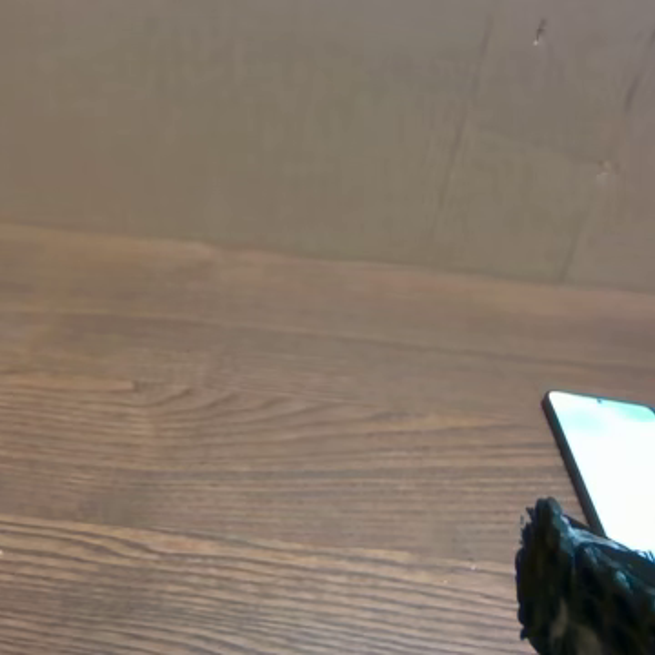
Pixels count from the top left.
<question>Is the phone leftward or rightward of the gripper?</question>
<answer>right</answer>
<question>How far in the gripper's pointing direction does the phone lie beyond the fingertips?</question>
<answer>approximately 18.4 centimetres</answer>
